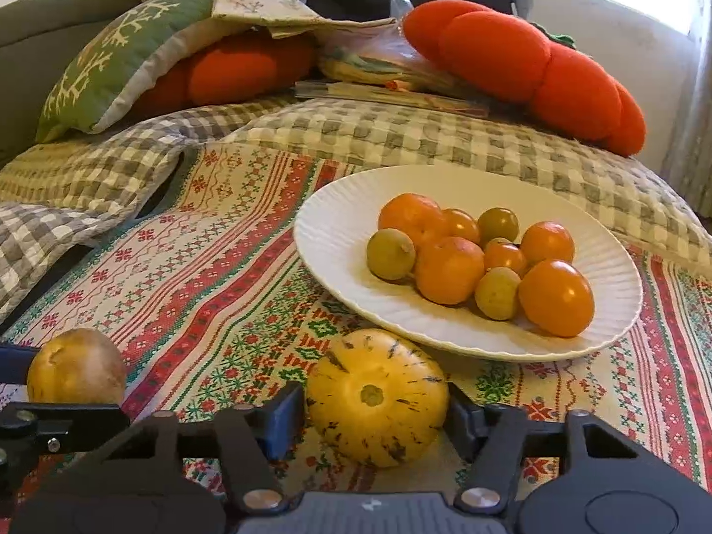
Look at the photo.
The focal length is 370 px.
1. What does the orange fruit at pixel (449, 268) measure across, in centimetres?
Approx. 3.4 centimetres.
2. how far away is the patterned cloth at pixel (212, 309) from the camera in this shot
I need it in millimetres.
Approx. 206 millimetres.
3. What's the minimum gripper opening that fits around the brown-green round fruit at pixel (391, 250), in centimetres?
Approx. 2.6 centimetres.
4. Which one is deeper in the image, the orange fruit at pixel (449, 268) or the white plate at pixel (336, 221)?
The white plate.
